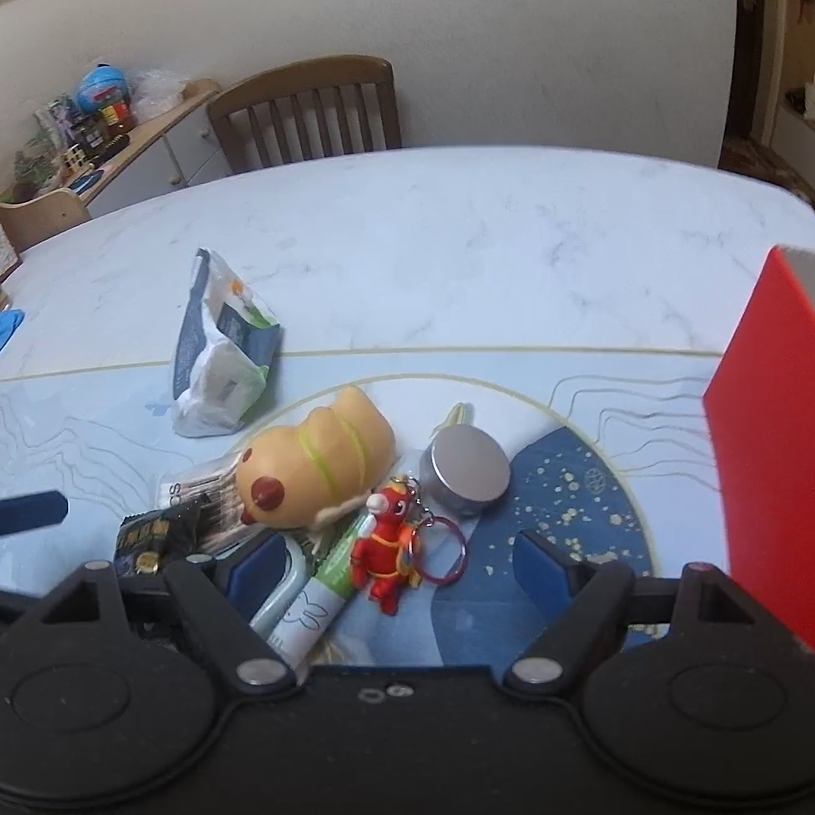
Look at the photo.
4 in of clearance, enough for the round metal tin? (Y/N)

Y

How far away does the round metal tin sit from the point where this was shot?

About 8.0 in

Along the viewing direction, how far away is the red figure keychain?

About 7.2 in

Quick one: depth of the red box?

About 5.3 in

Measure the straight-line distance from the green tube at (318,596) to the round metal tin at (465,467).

About 3.3 in

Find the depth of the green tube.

About 7.3 in

